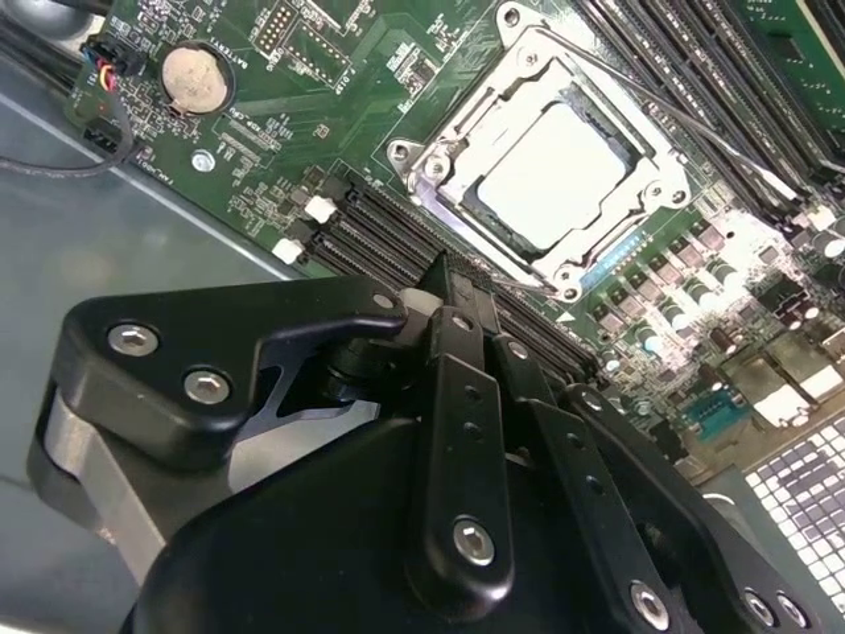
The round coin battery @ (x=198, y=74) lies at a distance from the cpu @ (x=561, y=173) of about 127 mm.
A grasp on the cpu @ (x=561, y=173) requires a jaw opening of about 44 mm.
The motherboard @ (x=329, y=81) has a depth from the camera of 175 mm.
